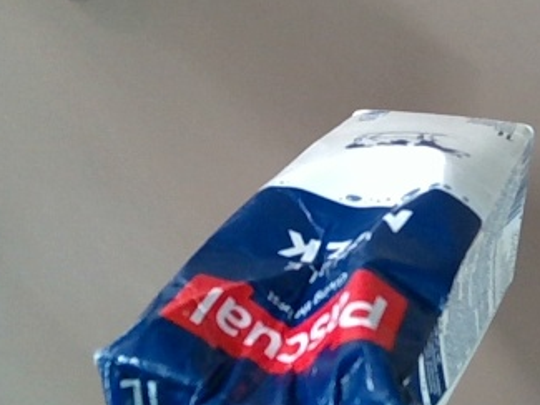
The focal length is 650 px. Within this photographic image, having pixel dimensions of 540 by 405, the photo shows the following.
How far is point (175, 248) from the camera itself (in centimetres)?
49.9

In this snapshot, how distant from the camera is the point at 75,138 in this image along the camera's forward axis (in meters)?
0.529

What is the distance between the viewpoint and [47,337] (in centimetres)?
62.7

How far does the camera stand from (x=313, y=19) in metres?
0.382

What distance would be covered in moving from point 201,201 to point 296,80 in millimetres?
122

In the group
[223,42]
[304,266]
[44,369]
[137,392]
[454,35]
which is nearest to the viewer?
[137,392]

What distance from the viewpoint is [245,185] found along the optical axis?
0.443 metres

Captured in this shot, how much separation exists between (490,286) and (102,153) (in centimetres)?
39.0

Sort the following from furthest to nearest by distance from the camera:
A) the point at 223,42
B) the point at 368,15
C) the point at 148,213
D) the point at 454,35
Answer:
the point at 148,213 → the point at 223,42 → the point at 368,15 → the point at 454,35

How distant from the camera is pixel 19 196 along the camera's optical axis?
0.591 m

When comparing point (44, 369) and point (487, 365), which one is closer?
point (487, 365)

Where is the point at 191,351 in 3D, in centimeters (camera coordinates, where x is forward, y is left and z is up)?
(11.2, 1.3, -2.6)

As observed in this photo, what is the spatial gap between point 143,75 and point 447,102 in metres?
0.226

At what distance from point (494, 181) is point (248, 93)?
27.3 centimetres

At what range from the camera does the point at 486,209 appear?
15.3 cm

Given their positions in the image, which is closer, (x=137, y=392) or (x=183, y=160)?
(x=137, y=392)

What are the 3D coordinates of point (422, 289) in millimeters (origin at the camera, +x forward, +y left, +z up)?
(119, -29, -16)

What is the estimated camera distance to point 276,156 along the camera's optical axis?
0.423 metres

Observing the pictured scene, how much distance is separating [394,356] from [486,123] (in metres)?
0.135

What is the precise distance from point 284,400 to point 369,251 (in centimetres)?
3.7

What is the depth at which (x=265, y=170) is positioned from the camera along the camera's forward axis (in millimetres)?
431

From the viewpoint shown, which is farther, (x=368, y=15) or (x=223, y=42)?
(x=223, y=42)

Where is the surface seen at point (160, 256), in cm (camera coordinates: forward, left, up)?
(51.0, 8.4, -4.2)
